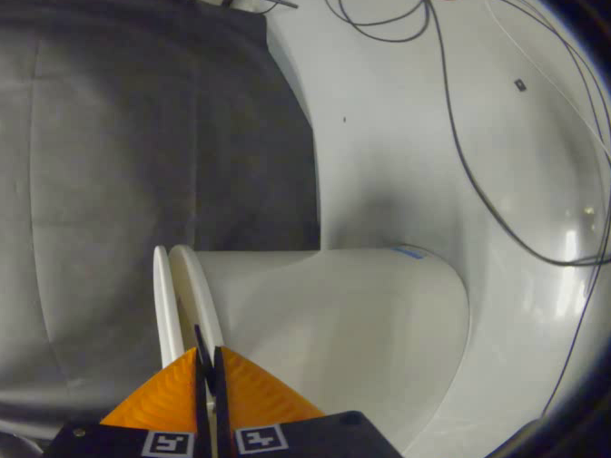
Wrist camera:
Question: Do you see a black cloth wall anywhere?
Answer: Yep

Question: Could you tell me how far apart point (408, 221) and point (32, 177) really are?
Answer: 59.1 centimeters

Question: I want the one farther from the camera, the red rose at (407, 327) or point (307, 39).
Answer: I don't see a red rose.

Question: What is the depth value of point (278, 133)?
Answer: 53.3 centimeters

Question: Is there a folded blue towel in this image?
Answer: Nope

